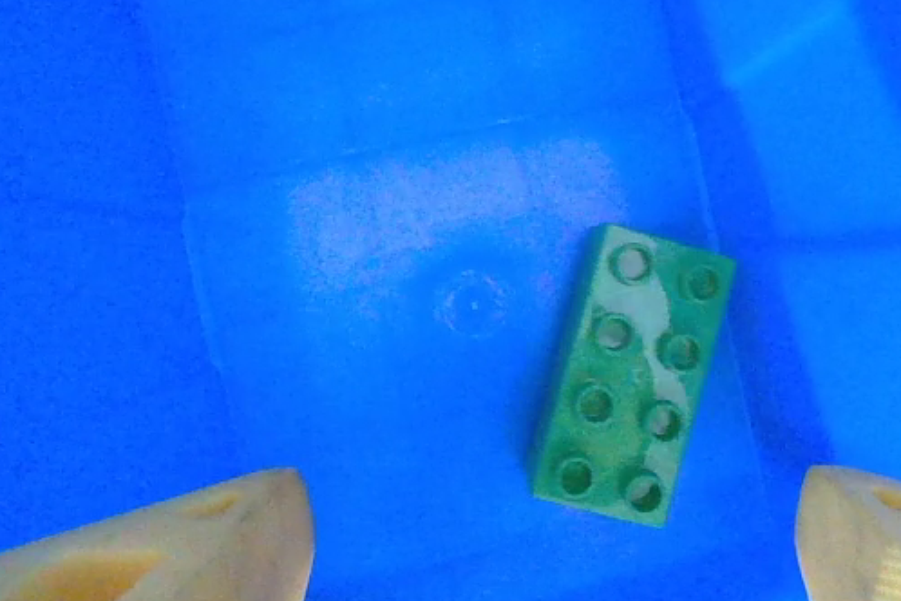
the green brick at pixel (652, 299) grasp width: 3.2 centimeters.
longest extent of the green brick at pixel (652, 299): 6.2 centimeters.
